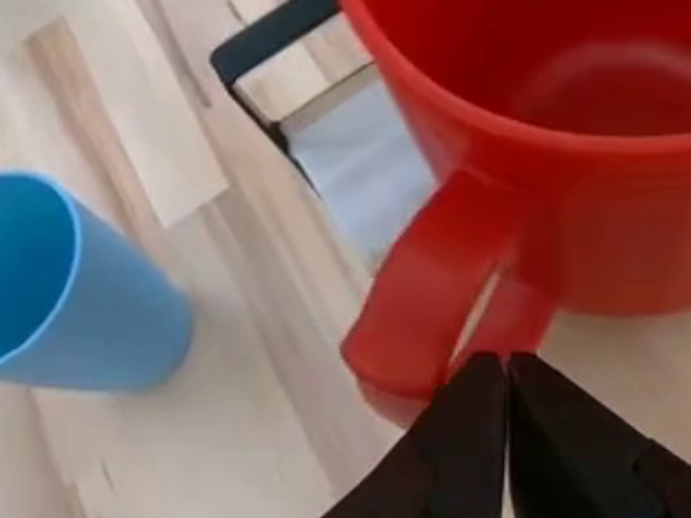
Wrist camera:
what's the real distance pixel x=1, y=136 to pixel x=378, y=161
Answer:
33.3 centimeters
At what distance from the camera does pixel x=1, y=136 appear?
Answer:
44.9 centimeters
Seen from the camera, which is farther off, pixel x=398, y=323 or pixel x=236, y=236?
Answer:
pixel x=236, y=236
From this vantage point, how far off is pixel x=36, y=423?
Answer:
37.4 centimeters
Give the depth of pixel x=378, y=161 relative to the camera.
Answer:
19.2 centimeters
